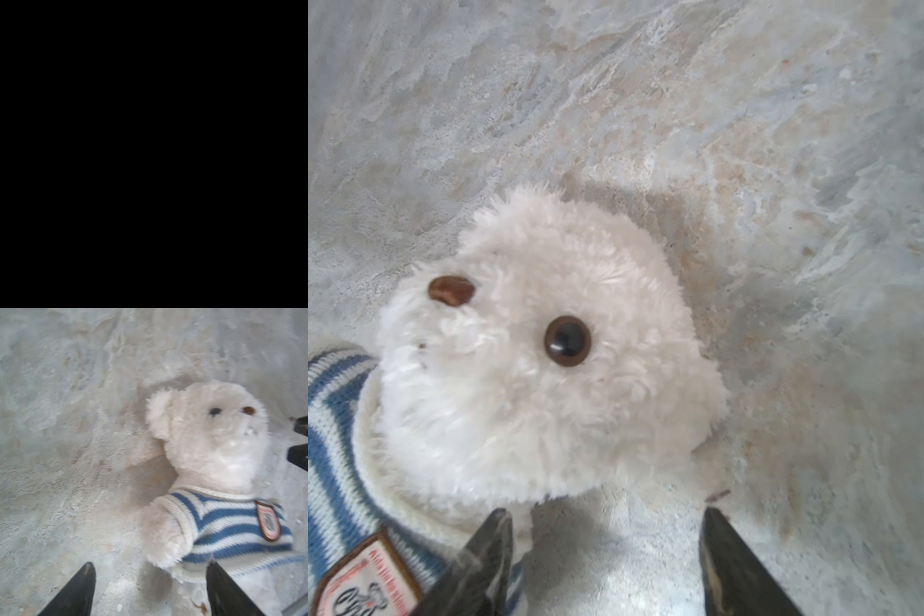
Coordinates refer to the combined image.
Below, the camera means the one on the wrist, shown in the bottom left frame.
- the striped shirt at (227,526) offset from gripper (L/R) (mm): right: 75
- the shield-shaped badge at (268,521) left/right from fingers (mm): right: 126
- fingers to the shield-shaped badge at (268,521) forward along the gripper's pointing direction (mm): 76
